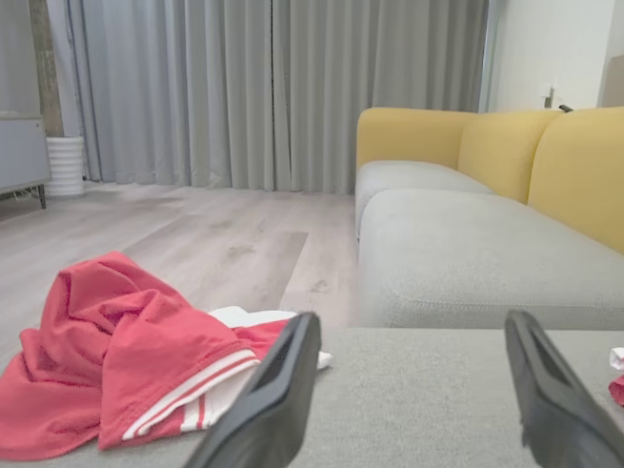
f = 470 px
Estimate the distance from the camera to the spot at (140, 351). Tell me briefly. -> The camera is 34.1 cm from the spot at (140, 351).
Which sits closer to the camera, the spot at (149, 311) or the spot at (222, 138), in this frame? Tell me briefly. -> The spot at (149, 311), it seems.
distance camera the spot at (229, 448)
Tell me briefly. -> I'd say 6.8 cm.
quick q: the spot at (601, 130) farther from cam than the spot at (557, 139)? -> no
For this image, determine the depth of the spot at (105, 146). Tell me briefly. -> Roughly 387.4 cm from the viewpoint.
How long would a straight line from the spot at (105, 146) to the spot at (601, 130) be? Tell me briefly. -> roughly 354.2 cm
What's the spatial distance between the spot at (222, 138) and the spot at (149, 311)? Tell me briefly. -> About 354.7 cm, straight-line.
